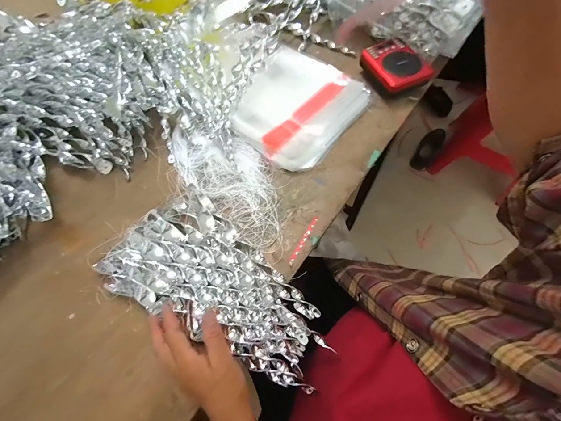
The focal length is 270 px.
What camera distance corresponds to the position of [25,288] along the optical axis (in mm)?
422

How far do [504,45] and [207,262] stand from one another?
416 millimetres

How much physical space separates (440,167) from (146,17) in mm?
1408

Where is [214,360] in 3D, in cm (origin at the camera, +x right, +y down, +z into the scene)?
(-7.3, 16.5, 30.0)

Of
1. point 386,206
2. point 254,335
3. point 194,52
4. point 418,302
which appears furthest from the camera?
point 386,206

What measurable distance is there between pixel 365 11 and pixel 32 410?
0.877m

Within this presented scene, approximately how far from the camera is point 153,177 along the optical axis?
49.8 centimetres

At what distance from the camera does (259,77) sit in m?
0.589

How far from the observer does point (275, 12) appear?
2.192 feet

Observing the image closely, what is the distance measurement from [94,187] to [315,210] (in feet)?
1.329

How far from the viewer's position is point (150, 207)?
1.531ft

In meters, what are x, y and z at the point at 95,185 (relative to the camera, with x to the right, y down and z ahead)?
(-0.340, -0.046, 0.500)

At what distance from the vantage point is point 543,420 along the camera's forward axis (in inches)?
5.28

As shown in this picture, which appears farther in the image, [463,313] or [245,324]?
[245,324]

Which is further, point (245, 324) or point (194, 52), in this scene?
point (194, 52)

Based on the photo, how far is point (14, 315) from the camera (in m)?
0.404

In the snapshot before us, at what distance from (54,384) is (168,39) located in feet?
2.143

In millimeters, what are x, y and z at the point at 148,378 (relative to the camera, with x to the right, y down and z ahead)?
(-177, 226, 365)

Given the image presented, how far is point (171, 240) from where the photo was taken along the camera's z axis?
415mm

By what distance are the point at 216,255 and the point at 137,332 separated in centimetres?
15.5

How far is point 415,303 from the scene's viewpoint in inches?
11.69

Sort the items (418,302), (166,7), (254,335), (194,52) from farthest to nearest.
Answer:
1. (166,7)
2. (194,52)
3. (254,335)
4. (418,302)
